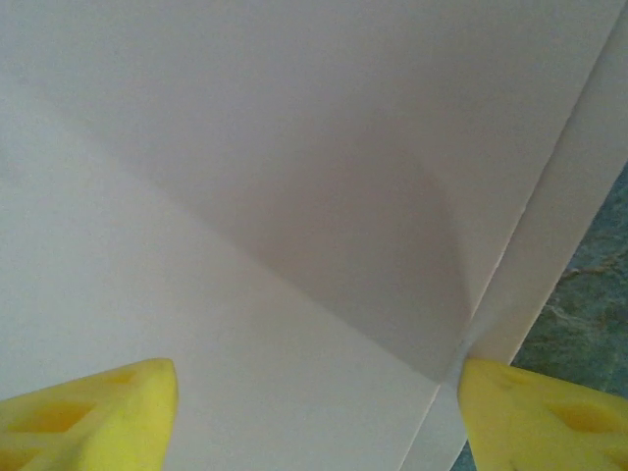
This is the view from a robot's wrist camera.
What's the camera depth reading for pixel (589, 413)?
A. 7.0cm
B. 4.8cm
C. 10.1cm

A

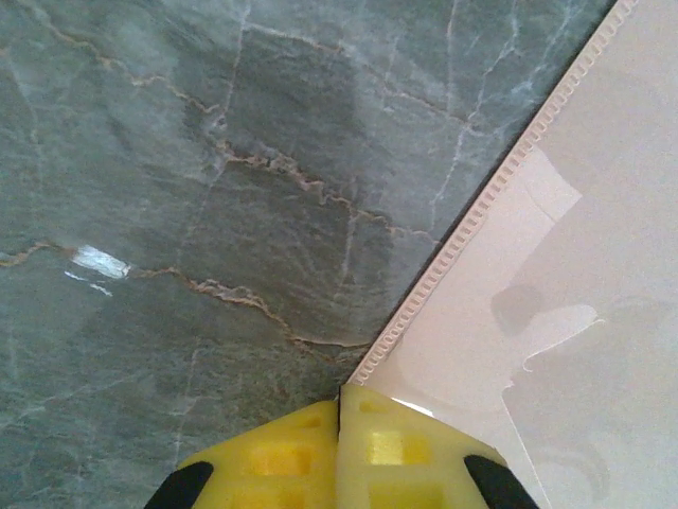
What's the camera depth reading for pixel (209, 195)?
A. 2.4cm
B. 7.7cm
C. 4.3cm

B

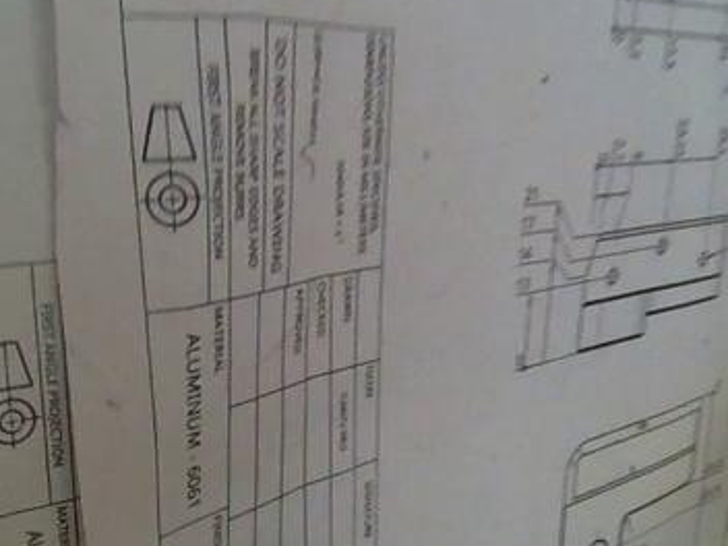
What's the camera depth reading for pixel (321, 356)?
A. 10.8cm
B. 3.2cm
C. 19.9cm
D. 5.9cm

A

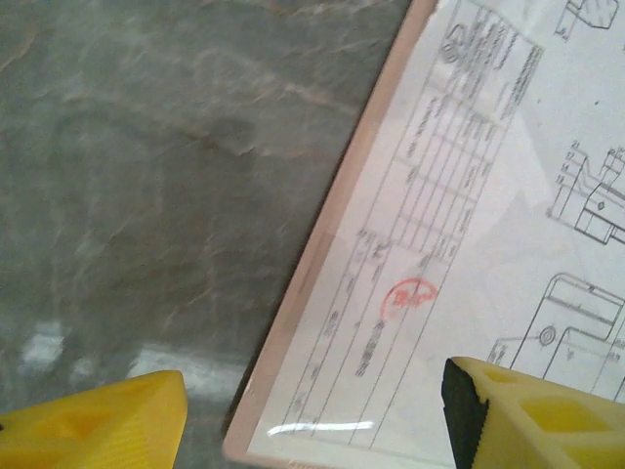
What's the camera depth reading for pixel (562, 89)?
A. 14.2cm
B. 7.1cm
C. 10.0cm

A

